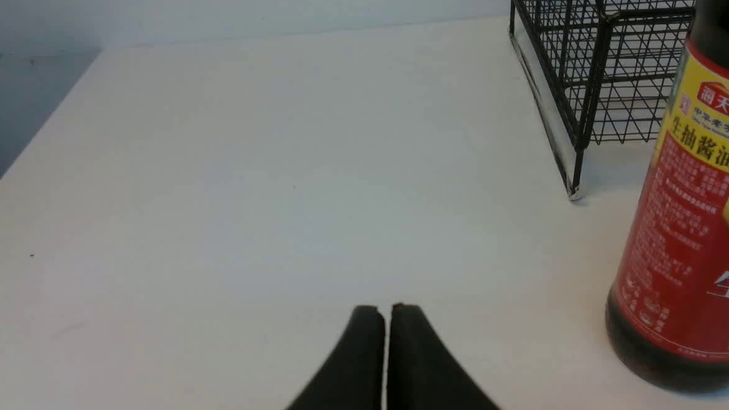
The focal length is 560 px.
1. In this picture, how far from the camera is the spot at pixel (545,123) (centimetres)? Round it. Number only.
46
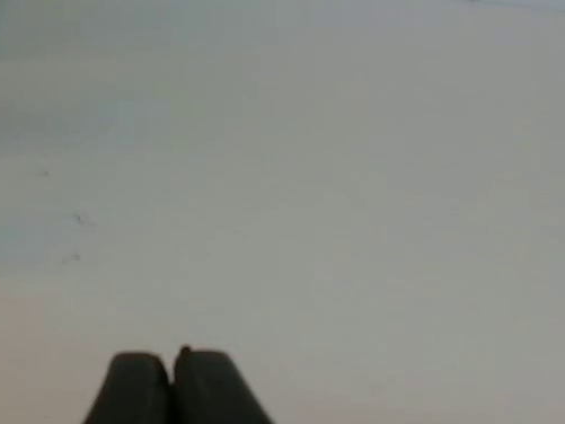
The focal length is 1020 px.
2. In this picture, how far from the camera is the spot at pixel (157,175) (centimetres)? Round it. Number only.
39
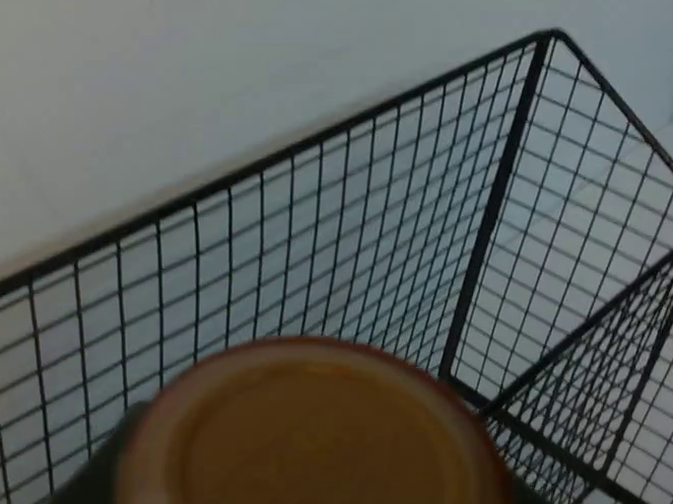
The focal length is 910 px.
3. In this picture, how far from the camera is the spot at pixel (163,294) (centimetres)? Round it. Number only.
35
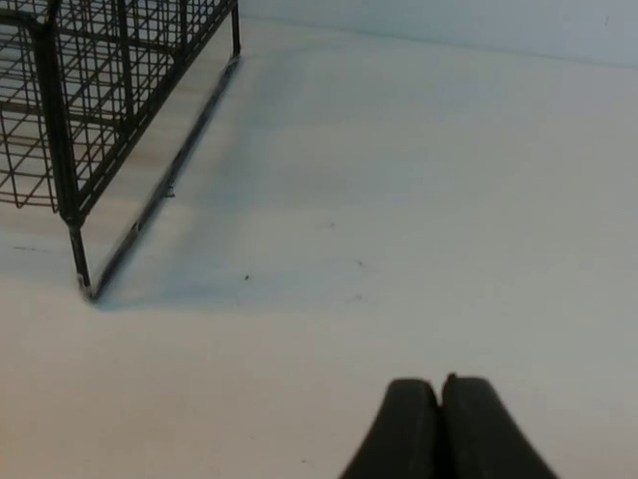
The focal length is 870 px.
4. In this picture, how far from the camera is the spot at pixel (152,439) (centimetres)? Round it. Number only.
30
